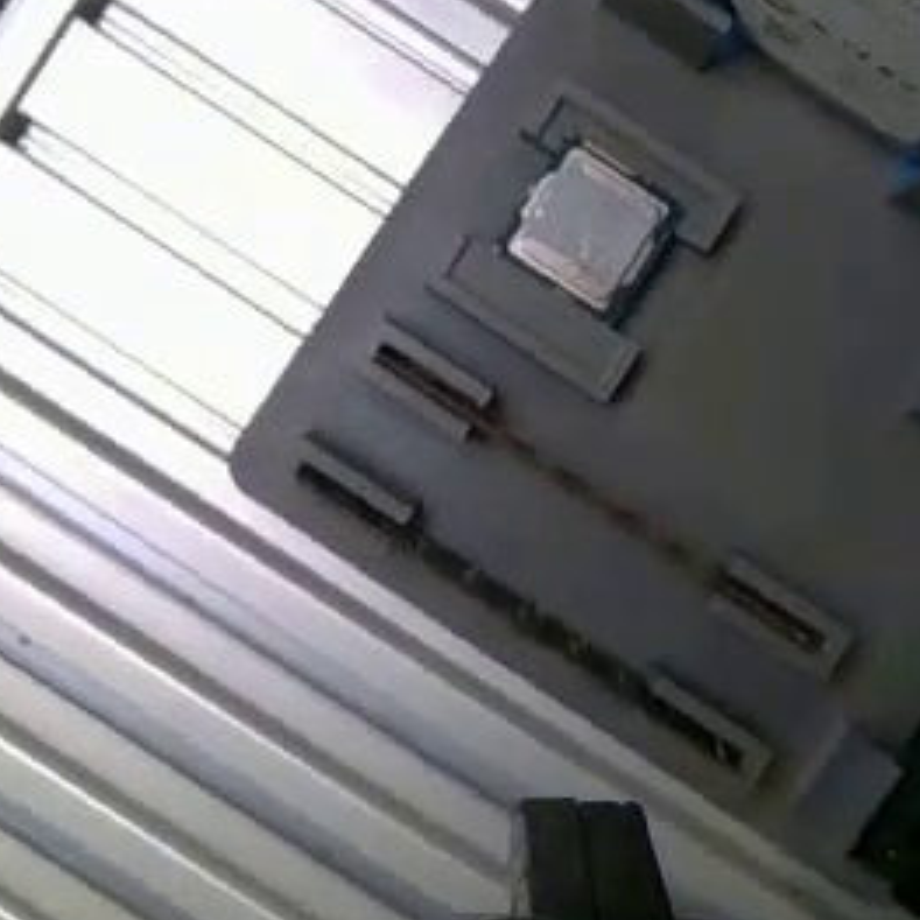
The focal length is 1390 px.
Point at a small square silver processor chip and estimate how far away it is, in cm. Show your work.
Position in the image: (592, 225)
Edges: (534, 191), (645, 265)
Apparent size = √((645 − 534)² + (265 − 191)²) = 133 px
Physical size ≈ 3.4 cm
Distance = focal length × physical size / apparent size = 1390 × 3.4 / 133 = 35.5 cm
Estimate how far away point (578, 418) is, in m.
0.364
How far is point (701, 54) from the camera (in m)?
0.349
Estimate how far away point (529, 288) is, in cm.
35.5
